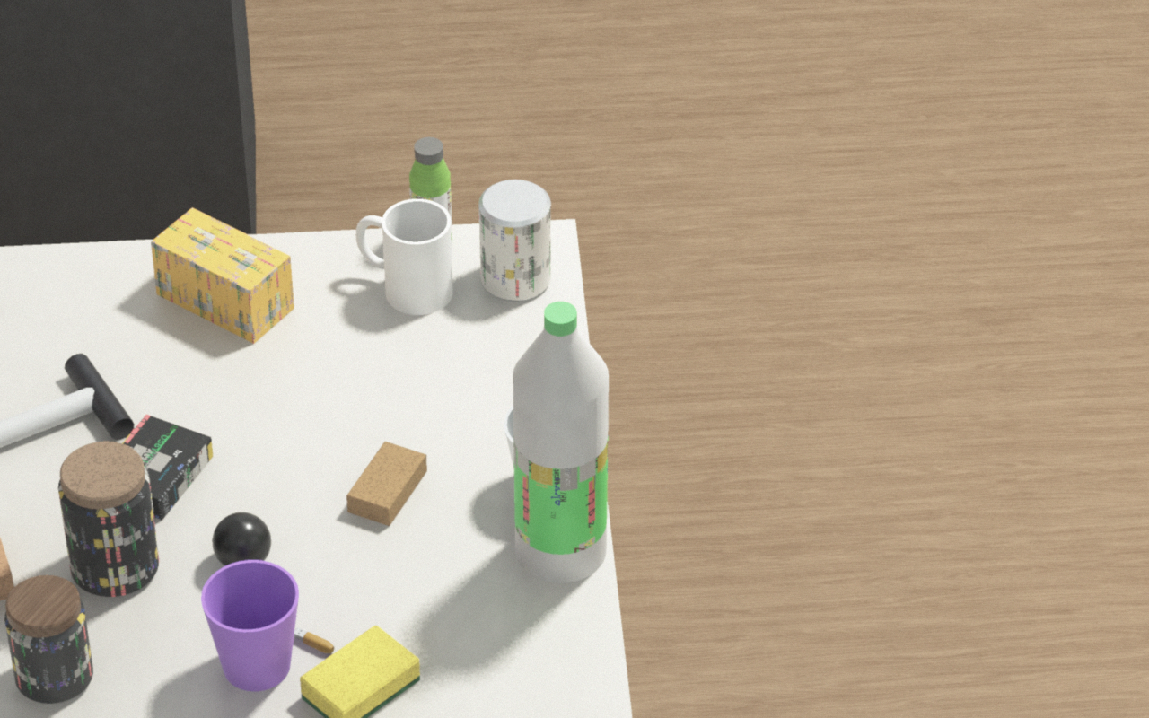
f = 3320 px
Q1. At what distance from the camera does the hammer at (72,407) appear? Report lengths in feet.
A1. 10.9 ft

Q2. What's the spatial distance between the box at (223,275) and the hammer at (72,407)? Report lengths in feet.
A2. 0.7 ft

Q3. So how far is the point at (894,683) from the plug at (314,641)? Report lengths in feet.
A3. 4.5 ft

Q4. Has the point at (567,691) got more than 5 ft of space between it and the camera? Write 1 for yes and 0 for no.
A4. 1

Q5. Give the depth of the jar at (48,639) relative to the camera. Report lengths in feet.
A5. 9.8 ft

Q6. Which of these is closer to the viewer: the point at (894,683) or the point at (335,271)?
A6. the point at (335,271)

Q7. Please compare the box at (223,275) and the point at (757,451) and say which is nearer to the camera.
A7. the box at (223,275)

